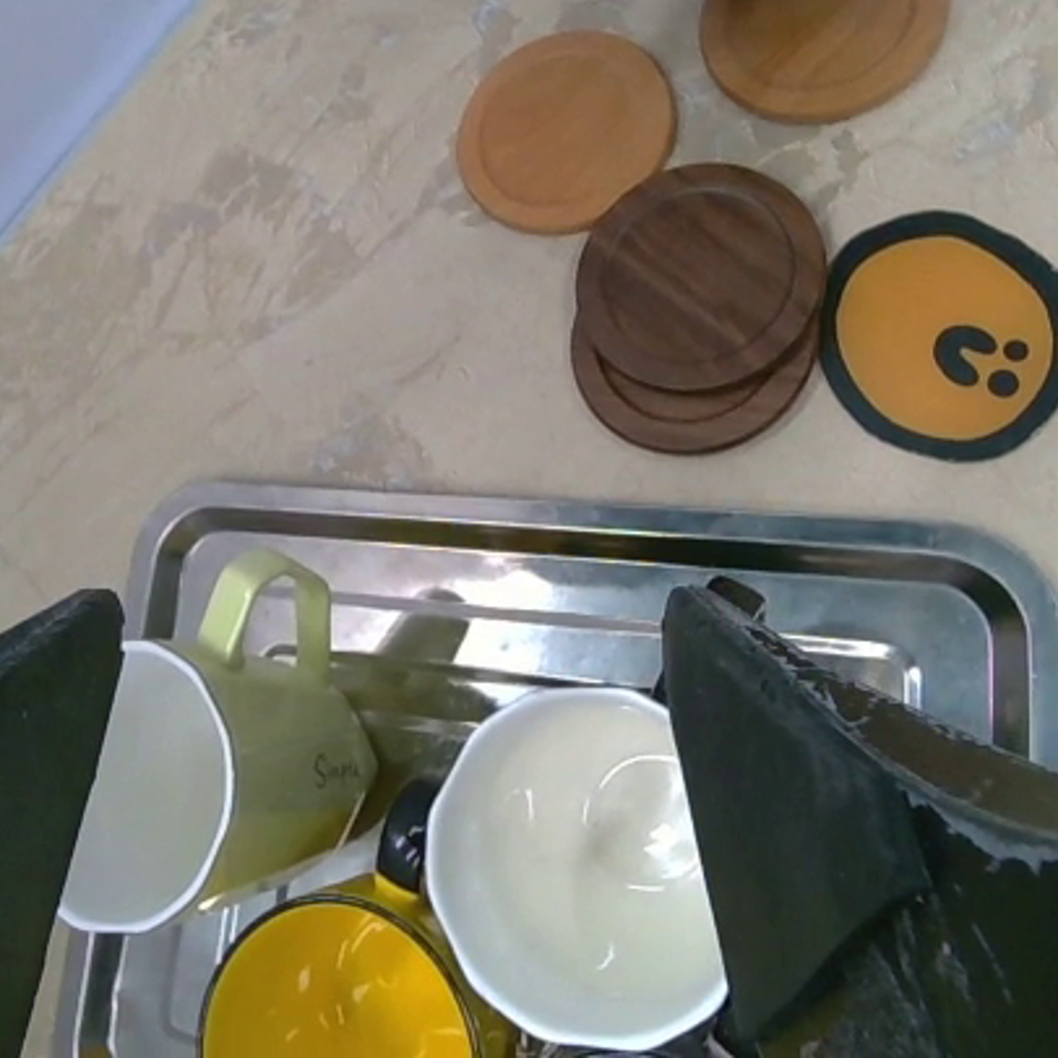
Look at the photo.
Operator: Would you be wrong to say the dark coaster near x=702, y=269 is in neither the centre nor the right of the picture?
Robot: Yes.
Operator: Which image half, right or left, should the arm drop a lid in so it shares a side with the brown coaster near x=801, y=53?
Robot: Right.
